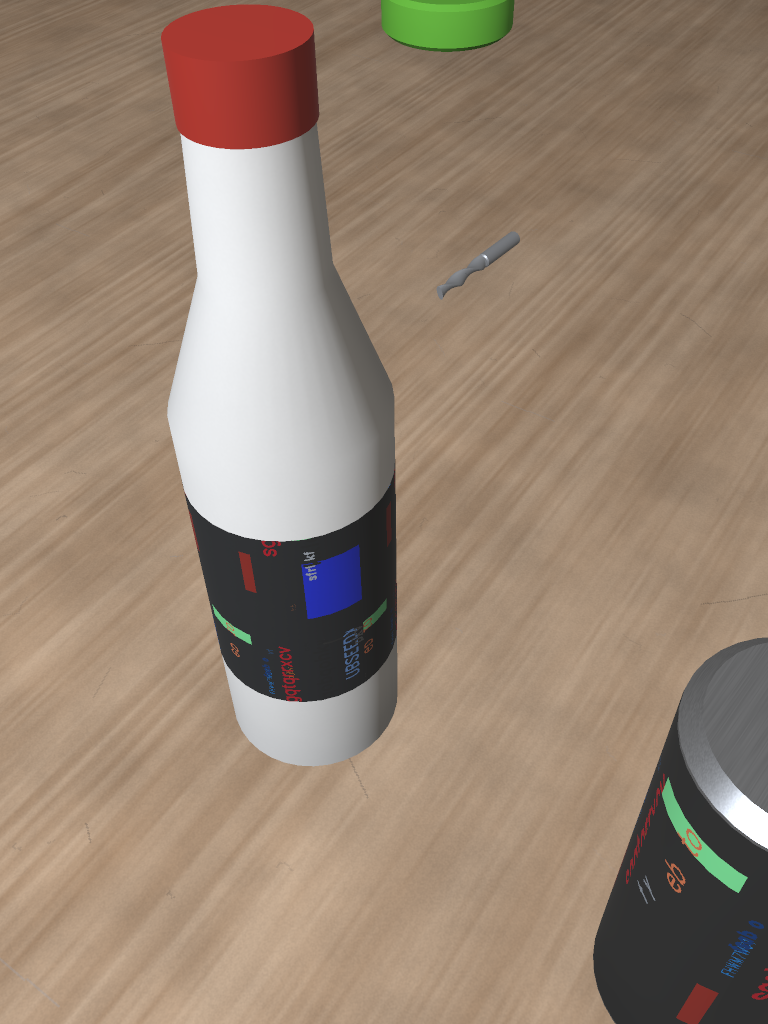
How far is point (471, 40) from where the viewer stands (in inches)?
30.25

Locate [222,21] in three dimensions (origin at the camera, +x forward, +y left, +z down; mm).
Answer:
(196, 32, -99)

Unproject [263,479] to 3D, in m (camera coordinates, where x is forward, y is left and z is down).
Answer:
(0.239, 0.029, -0.008)

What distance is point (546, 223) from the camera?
1.931ft

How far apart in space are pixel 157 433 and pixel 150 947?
239 millimetres

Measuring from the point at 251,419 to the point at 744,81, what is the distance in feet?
2.137

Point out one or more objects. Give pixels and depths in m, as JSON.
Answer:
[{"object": "bottle", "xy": [280, 400], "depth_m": 0.230}]

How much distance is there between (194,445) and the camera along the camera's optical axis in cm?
24.3

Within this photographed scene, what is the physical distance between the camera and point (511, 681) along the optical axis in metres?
0.360

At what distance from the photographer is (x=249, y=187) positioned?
200mm

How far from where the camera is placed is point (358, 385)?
24.0cm

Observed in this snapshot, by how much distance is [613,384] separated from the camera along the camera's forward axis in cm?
48.0

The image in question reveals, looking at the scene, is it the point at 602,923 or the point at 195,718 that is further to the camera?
the point at 195,718

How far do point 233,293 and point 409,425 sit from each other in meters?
0.247

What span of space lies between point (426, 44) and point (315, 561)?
0.639 m

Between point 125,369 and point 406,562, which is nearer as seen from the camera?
point 406,562

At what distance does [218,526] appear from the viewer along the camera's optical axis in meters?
0.258

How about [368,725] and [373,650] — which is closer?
[373,650]
